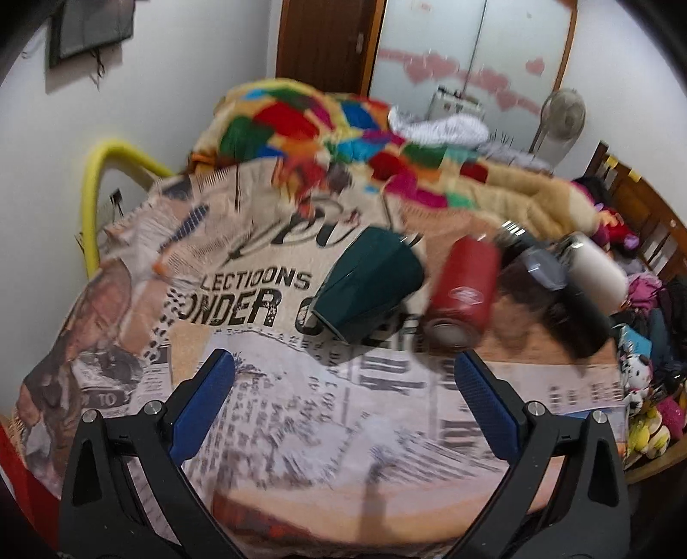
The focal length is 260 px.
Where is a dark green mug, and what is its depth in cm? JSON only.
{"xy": [369, 286], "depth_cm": 19.4}
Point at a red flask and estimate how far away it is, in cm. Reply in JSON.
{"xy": [463, 296], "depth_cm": 19.4}
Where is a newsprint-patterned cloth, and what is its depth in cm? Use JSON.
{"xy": [300, 409], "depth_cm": 18.3}
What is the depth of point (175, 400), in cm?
6.9
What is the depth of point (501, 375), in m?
0.21
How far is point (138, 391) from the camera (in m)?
0.18
